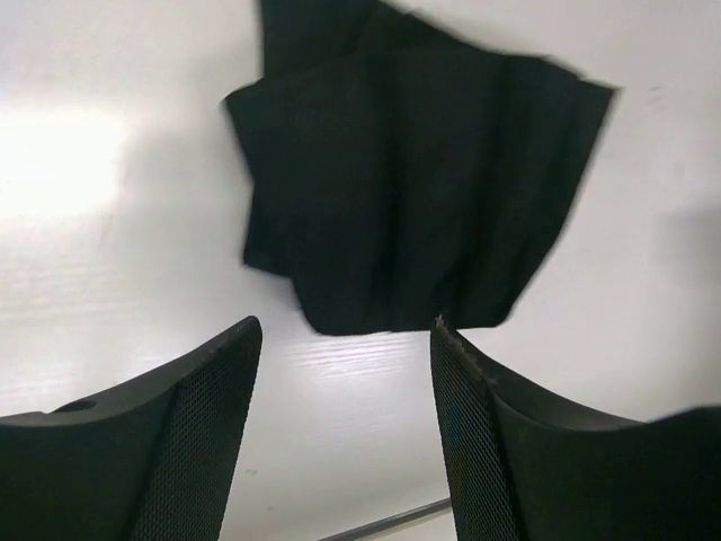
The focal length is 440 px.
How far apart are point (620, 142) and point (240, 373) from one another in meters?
0.456

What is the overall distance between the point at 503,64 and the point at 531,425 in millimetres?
289

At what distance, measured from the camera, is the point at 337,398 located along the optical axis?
1.168ft

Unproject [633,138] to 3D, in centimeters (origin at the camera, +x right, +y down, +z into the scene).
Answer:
(27.6, -13.8, 44.3)

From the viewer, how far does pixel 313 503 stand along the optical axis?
367 mm

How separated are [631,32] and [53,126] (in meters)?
0.479

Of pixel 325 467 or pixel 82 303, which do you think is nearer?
pixel 82 303

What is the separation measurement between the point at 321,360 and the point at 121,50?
239 millimetres

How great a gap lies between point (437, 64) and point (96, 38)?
0.649ft

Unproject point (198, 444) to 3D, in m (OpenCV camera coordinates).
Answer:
(-0.034, 0.036, 0.092)

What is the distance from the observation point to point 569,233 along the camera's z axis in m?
0.430

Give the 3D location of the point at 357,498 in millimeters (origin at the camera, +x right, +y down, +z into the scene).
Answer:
(-3, 196, 386)

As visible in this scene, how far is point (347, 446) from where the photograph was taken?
0.369m

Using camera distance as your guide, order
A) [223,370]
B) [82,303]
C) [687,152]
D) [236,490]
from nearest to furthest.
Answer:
[223,370] → [82,303] → [236,490] → [687,152]

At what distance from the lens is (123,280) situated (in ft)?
0.890

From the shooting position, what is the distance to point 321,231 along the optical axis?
28.6cm

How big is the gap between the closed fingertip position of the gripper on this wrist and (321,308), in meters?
0.149

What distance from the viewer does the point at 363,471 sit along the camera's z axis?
38.2 centimetres

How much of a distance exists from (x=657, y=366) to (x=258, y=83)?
56.3cm

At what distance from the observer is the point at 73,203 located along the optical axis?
0.826 feet

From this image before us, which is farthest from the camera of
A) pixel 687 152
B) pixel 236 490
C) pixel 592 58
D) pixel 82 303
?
pixel 687 152

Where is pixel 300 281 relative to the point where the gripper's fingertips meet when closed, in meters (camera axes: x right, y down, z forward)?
(-0.033, -0.012, 0.139)

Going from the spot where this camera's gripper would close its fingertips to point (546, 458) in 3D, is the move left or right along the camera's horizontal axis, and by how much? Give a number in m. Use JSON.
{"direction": "right", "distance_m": 0.029}

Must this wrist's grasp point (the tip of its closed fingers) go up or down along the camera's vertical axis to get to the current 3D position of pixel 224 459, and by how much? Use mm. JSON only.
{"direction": "down", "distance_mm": 29}

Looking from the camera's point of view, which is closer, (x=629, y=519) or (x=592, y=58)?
(x=629, y=519)

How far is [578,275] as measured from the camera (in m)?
0.448

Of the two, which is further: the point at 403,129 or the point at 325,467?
the point at 325,467
